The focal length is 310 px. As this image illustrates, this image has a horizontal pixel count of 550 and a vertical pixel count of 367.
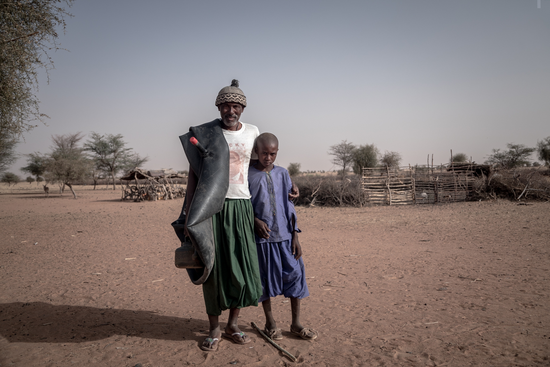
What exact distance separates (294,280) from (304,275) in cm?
11

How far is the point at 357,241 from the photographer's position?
714 centimetres

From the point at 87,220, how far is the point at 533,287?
1138 centimetres

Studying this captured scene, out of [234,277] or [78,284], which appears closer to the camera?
[234,277]

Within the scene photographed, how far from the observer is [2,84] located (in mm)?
5242

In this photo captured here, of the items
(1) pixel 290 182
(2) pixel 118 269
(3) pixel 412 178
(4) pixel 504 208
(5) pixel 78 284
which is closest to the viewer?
(1) pixel 290 182

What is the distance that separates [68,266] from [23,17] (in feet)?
13.9

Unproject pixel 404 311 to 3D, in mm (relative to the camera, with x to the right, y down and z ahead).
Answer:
(1285, 1262, 3094)

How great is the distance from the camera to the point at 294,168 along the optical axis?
132 ft

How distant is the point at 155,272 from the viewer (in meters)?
4.80

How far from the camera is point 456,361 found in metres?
2.11

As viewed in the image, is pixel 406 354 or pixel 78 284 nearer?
pixel 406 354

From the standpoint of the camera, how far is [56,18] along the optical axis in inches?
217

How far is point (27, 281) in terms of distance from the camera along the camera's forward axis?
4.20 m

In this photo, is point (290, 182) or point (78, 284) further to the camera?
point (78, 284)

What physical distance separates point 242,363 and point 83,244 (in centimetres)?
609

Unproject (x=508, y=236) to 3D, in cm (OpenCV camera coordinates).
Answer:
(508, 115, 679)

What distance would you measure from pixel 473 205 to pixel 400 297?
11.3 m

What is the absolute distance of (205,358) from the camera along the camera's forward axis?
2.22 meters

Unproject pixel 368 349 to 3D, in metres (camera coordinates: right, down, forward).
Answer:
(0.70, 1.23, 2.33)

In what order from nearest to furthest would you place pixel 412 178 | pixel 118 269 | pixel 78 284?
pixel 78 284
pixel 118 269
pixel 412 178

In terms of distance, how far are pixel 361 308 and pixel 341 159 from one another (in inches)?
1375

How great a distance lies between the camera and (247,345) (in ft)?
7.93
